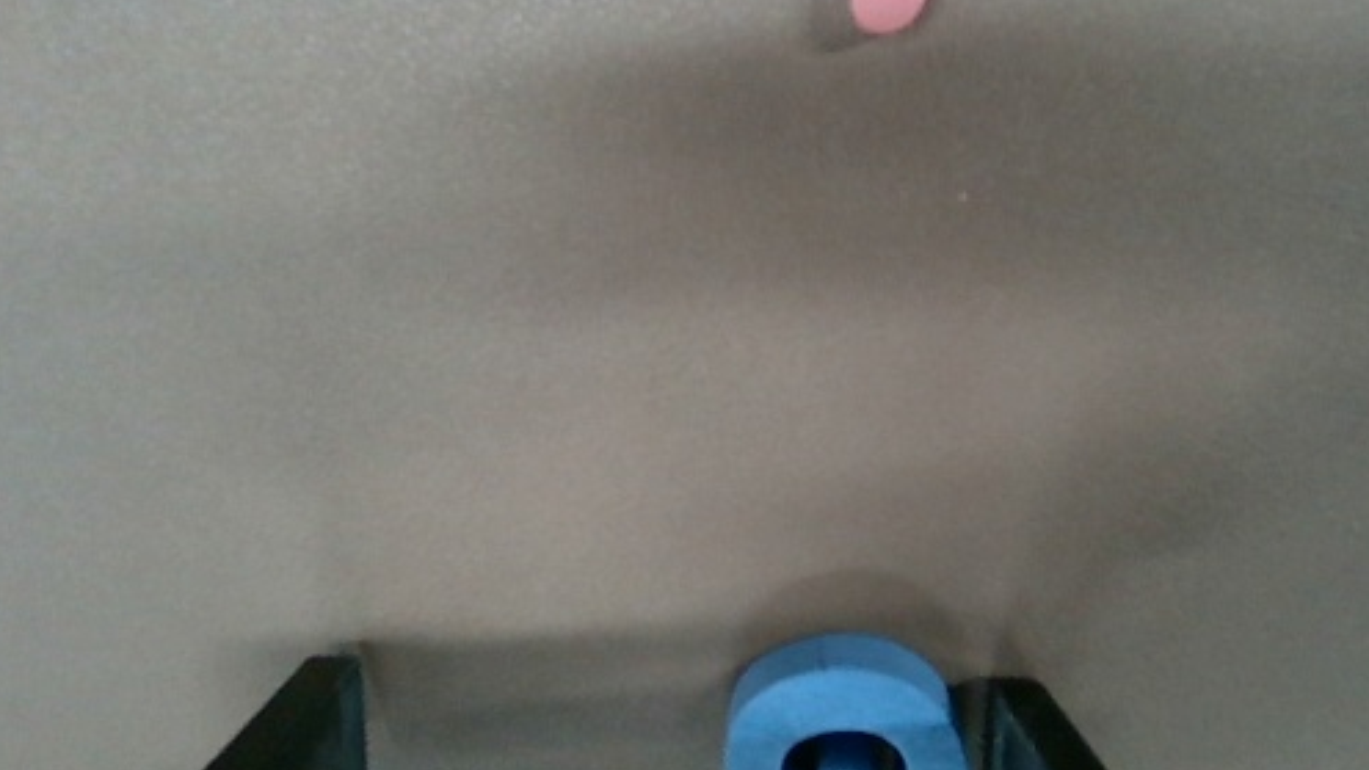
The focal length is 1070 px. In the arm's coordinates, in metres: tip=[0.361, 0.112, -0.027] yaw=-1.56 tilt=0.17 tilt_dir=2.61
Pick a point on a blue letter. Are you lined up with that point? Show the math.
Blue letter: pixel (848, 754)
Going straight down, the gripper lands at: (678, 717)
Offset right in the picture ≈ 0.025 m
Offset up in the picture ≈ 0.010 m, after correcting for the viewing angle (in raw pixels, the point is below the landing spot)
Picture right, in the arm's axes = (cos(yaw), sin(yaw)) = (cos(-1.56), sin(-1.56)) = (0.011, -1.000)
Picture up, in the arm's axes = (-sin(yaw), cos(yaw)) = (1.000, 0.011)
Move = offset right * picture right + offset up * picture up = 0.025 * (0.011, -1.000) + 0.010 * (1.000, 0.011) = (0.010, -0.025) m
New position = tip + move = (0.361, 0.112) + (0.010, -0.025) = (0.371, 0.087) m
Distance to move = sqrt(0.010^2 + (-0.025)^2) = 0.027 m
Lined up (within 0.02 m)? 0.027 >= 0.02, so no
